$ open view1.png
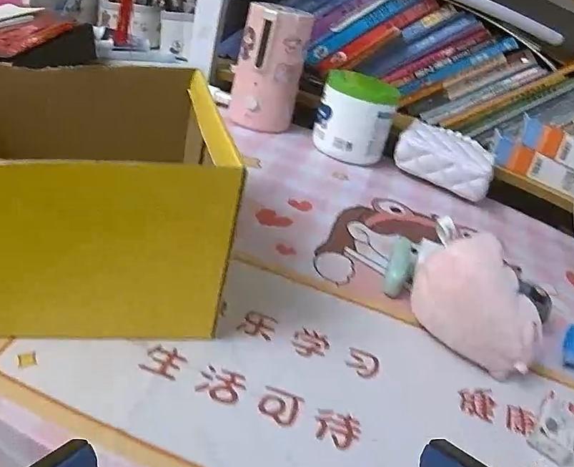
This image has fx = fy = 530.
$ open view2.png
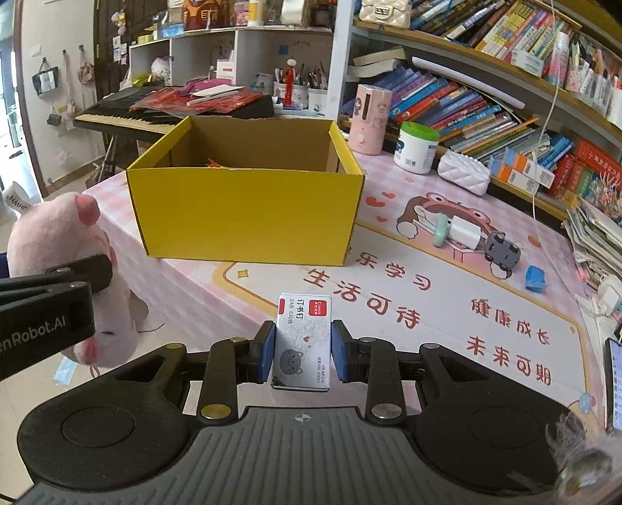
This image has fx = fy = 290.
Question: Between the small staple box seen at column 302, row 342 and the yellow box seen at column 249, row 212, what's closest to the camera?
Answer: The small staple box

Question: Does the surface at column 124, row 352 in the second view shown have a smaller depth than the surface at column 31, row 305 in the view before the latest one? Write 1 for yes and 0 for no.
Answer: 1

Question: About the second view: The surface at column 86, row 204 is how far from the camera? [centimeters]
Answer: Roughly 12.0 cm

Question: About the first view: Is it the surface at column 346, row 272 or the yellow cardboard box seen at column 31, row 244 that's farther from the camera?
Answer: The surface at column 346, row 272

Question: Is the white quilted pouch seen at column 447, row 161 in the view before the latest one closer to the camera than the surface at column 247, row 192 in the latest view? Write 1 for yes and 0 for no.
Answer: 0

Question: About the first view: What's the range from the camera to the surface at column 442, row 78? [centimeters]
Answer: Roughly 73.4 cm

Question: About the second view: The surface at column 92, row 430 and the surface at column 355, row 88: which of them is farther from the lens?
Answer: The surface at column 355, row 88

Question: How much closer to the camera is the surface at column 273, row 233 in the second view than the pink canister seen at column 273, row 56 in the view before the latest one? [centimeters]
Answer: 33.2 cm

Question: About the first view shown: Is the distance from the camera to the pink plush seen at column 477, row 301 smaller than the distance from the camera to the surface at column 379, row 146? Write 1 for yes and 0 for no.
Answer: 1

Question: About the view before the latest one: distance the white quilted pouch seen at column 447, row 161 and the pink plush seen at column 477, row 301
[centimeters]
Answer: Roughly 31.8 cm

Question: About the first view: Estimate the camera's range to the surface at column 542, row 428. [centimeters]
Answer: Roughly 30.5 cm

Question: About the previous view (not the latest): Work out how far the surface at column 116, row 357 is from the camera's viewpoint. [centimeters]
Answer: Roughly 29.5 cm

